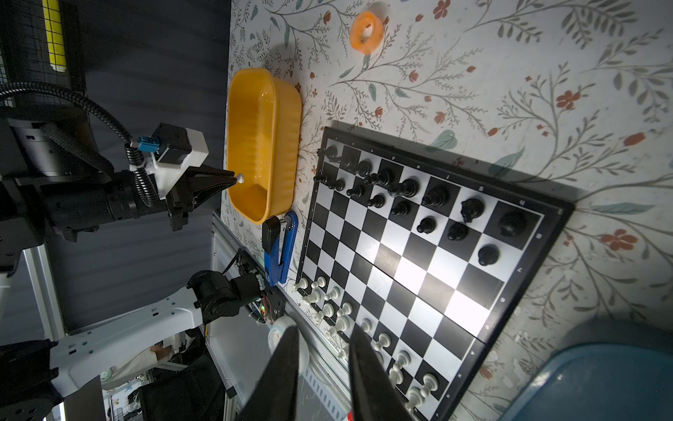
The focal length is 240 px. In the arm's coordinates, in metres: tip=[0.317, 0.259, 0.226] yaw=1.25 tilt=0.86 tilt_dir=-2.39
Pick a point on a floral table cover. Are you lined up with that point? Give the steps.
Floral table cover: at (534, 86)
Spot straight below the gripper: (464, 244)
Offset right in the image ≈ 0.043 m
Offset up in the image ≈ 0.132 m
Image right, in the arm's axes = (cos(yaw), sin(yaw)) = (cos(1.25), sin(1.25)) = (0.315, 0.949)
Image up, in the arm's axes = (-sin(yaw), cos(yaw)) = (-0.949, 0.315)
Move = offset right · image right + offset up · image up = 0.043 · (0.315, 0.949) + 0.132 · (-0.949, 0.315) = (-0.112, 0.082) m
Target = tip + move = (0.317, 0.259) + (-0.112, 0.082) = (0.205, 0.341) m
Length of the move = √((-0.112)² + 0.082²) = 0.139 m
Lined up (within 0.02 m)? 0.139 ≥ 0.02, so no
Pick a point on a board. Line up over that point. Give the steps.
Board: at (414, 284)
Spot straight below the gripper: (464, 244)
Offset right in the image ≈ -0.050 m
Offset up in the image ≈ -0.055 m
Image right, in the arm's axes = (cos(yaw), sin(yaw)) = (cos(1.25), sin(1.25)) = (0.315, 0.949)
Image up, in the arm's axes = (-sin(yaw), cos(yaw)) = (-0.949, 0.315)
Move = offset right · image right + offset up · image up = -0.050 · (0.315, 0.949) + (-0.055) · (-0.949, 0.315) = (0.036, -0.065) m
Target = tip + move = (0.317, 0.259) + (0.036, -0.065) = (0.353, 0.194) m
Length of the move = √(0.036² + (-0.065)²) = 0.074 m
Already lined up (within 0.02 m)? 0.074 ≥ 0.02, so no
